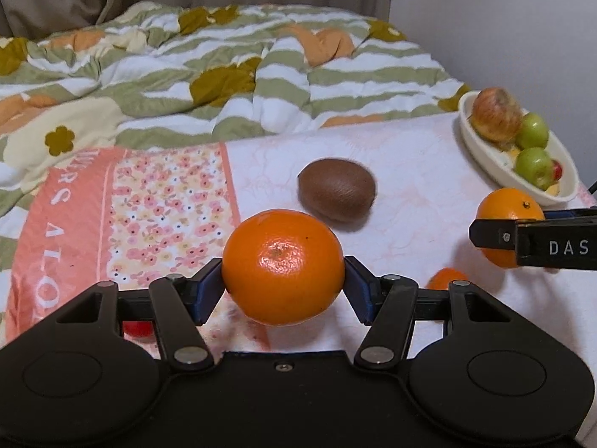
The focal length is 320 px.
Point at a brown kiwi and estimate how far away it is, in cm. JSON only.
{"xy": [338, 188], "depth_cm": 23.0}
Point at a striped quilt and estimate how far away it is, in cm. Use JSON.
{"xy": [156, 77], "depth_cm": 67.1}
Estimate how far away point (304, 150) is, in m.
0.302
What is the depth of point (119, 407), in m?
0.041
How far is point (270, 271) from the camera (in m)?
0.124
